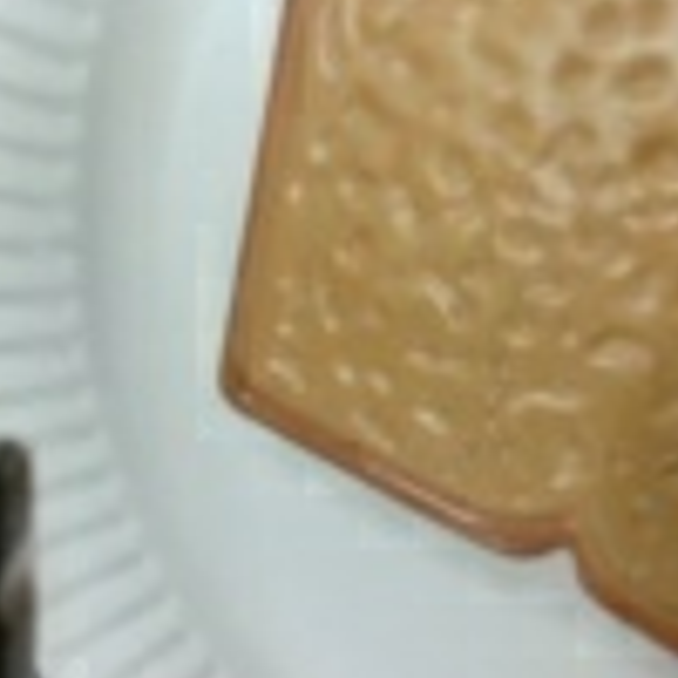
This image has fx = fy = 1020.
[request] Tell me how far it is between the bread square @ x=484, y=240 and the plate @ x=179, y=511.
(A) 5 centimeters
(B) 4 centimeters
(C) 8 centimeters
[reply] (C) 8 centimeters
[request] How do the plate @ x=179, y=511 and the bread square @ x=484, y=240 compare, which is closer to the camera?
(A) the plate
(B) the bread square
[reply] (B) the bread square
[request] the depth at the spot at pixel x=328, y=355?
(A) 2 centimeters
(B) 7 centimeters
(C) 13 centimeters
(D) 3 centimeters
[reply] (C) 13 centimeters
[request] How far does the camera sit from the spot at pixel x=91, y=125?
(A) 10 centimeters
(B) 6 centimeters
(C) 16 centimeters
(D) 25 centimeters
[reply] (C) 16 centimeters
